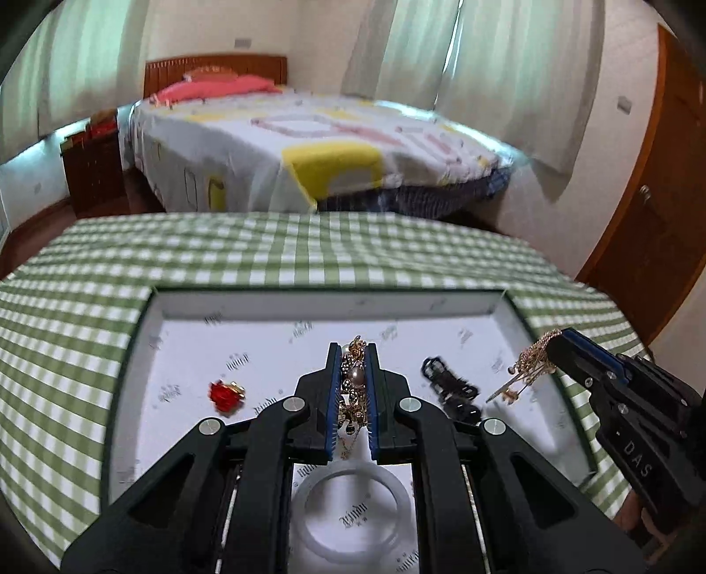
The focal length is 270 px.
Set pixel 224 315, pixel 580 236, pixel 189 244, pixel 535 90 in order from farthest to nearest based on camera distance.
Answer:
pixel 580 236 > pixel 535 90 > pixel 189 244 > pixel 224 315

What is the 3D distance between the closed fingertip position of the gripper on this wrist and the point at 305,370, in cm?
7.4

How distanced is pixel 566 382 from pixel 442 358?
12.7cm

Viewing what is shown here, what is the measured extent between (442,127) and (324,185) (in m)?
1.153

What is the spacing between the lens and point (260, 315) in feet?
0.693

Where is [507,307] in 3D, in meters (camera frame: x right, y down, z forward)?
(0.158, 0.023, 0.248)

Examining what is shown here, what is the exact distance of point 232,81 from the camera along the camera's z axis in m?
1.391

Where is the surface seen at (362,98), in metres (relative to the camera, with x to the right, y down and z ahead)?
(0.066, -1.331, 1.612)

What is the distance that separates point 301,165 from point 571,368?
0.396 metres

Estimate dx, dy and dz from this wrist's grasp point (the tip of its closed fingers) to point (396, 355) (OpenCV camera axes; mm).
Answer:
(35, 22, 83)

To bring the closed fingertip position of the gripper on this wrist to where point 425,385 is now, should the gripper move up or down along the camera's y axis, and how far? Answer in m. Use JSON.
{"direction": "down", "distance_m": 0.043}

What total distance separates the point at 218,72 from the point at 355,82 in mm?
1026

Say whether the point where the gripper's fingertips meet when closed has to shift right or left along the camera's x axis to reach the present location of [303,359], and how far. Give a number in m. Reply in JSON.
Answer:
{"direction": "left", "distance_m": 0.037}

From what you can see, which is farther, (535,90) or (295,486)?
(535,90)

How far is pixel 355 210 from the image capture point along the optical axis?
1.665ft

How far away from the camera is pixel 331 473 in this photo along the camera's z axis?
134 millimetres

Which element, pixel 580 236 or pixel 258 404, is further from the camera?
pixel 580 236

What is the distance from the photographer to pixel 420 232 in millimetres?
411

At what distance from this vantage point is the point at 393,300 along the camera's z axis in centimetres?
23.0

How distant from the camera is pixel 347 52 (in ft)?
5.150

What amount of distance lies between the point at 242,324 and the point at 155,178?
1131 mm

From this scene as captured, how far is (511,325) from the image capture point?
9.45 inches

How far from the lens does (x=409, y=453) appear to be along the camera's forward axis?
61 millimetres

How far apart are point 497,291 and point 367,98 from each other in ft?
6.161

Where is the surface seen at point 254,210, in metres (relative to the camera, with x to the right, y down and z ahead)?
(-0.164, -0.122, 0.417)

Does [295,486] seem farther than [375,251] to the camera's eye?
No

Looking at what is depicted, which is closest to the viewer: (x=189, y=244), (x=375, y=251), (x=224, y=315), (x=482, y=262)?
(x=224, y=315)
